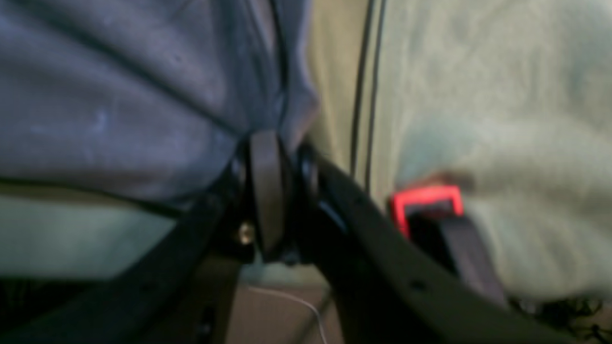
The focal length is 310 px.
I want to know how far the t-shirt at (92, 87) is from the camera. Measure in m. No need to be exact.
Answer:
0.11
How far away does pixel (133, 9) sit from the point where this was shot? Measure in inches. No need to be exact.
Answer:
5
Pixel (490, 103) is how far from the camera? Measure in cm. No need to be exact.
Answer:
15
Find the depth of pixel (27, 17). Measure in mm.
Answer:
110
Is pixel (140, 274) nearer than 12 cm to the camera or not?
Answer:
yes
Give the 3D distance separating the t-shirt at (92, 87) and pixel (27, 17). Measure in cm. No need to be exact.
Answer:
4
